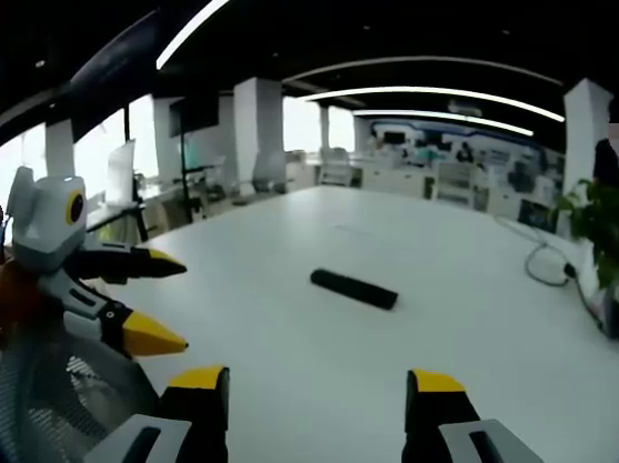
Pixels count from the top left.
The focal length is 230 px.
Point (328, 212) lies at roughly 0.80 m from the camera.
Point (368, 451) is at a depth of 0.13 m.
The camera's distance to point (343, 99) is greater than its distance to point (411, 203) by 3.82 m.
